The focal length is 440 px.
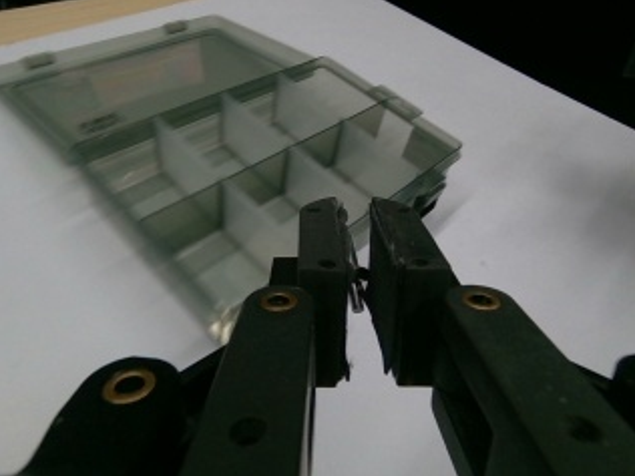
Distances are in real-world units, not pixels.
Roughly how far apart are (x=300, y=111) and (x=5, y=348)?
0.218 m

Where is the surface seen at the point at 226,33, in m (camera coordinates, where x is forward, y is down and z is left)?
(0.391, -0.184, 0.082)

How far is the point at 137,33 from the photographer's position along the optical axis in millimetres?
368

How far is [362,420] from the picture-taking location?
0.202 m

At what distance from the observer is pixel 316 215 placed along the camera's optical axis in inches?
3.93

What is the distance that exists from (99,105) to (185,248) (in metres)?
0.146

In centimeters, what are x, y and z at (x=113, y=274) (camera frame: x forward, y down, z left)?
(23.1, 1.9, 10.7)

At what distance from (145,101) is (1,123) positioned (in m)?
0.092

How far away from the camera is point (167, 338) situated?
21.3 cm

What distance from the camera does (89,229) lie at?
0.246m

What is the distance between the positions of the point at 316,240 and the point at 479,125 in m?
0.346

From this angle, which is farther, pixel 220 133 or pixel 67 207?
pixel 220 133

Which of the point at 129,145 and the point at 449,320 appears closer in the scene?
the point at 449,320

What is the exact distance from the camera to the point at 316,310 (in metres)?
0.081

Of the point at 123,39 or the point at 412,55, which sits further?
the point at 412,55

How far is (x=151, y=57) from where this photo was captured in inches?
14.03

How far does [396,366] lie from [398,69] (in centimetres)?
40.1

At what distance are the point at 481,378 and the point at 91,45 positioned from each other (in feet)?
1.285

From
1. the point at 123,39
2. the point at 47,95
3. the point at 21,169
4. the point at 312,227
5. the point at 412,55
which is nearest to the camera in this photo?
the point at 312,227

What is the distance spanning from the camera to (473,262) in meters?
0.278

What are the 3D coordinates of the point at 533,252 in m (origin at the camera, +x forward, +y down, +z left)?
(0.294, 0.010, -0.148)

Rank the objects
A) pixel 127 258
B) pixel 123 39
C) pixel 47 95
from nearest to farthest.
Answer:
1. pixel 127 258
2. pixel 47 95
3. pixel 123 39

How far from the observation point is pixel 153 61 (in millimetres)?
353
